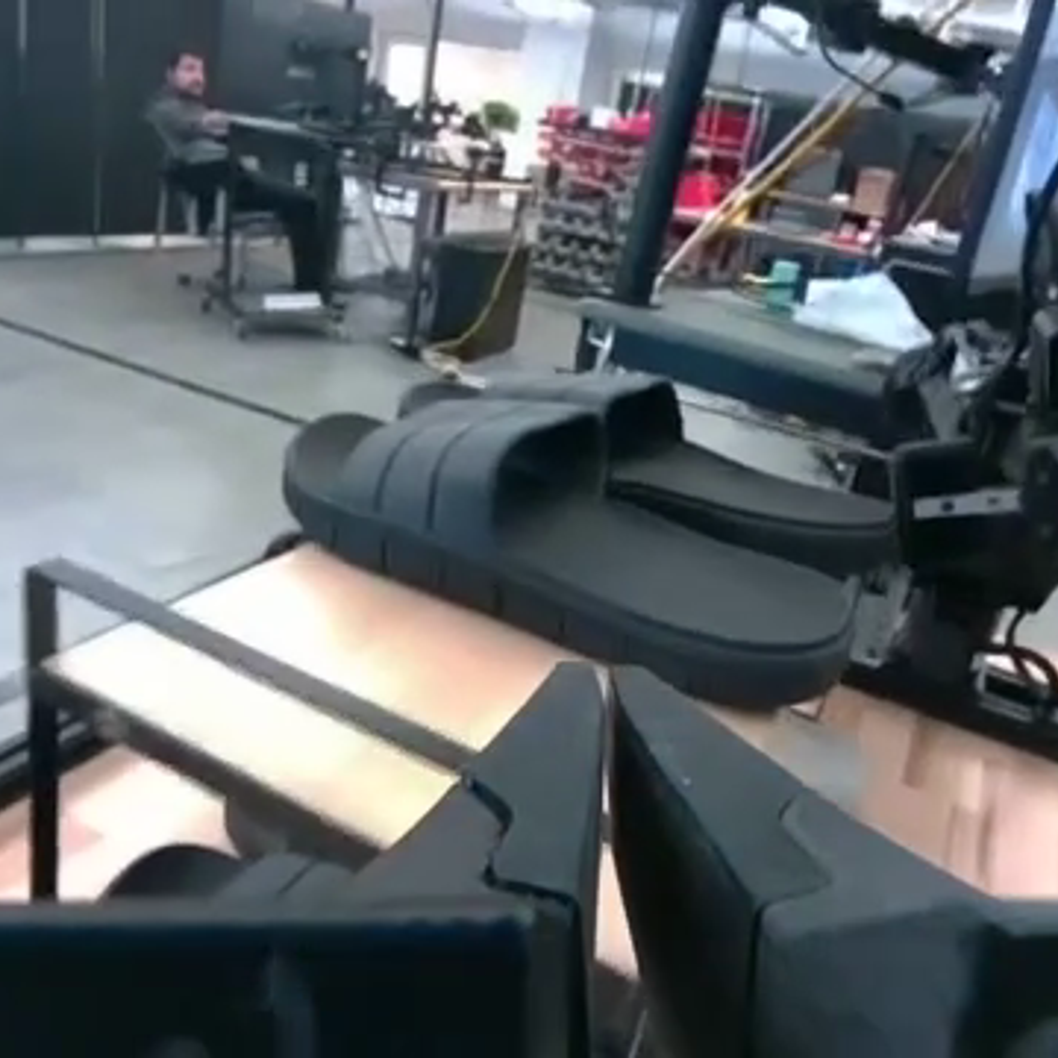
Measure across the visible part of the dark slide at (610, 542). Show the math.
Physical span ~ 24.5 cm
Edges: (313, 424), (851, 638)
Span in the image = sqrt((851 - 313)**2 + (638 - 424)**2) = 579 px
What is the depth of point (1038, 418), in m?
0.493
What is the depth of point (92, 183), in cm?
469.8
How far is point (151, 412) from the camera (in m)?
3.477
